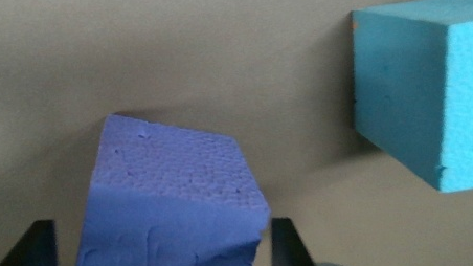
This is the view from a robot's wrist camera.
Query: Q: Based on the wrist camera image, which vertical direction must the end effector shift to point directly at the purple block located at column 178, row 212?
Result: Up, in its own frame.
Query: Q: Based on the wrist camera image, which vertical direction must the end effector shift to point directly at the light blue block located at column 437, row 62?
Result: Up, in its own frame.
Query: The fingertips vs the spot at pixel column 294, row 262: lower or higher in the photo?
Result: The fingertips are higher in the photo.
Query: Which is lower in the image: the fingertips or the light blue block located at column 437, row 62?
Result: The fingertips are lower in the image.
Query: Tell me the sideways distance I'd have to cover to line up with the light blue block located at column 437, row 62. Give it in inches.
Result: Just about 3.6 inches to the right.
